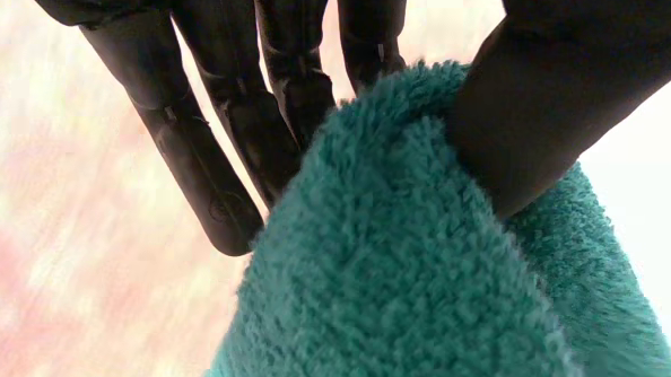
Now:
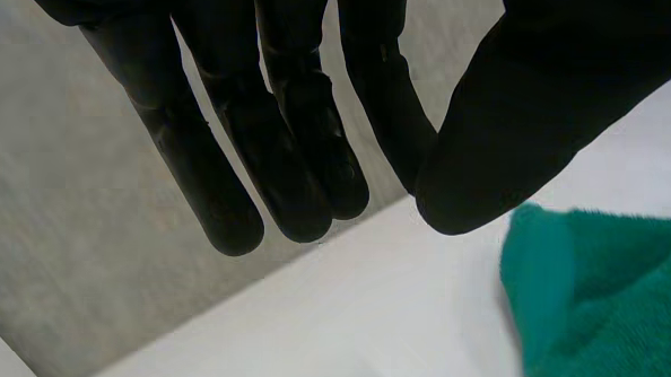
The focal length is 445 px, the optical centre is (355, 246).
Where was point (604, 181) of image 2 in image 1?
out of view
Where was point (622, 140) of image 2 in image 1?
out of view
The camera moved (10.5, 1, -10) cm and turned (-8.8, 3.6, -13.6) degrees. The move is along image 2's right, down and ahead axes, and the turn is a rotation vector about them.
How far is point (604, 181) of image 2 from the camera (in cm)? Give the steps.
Same point in image 1: out of view, so can't triangulate
Depth by eye ≈ 46.8 cm
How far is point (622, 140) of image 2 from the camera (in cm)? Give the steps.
Same point in image 1: out of view, so can't triangulate
Depth by eye ≈ 54.3 cm
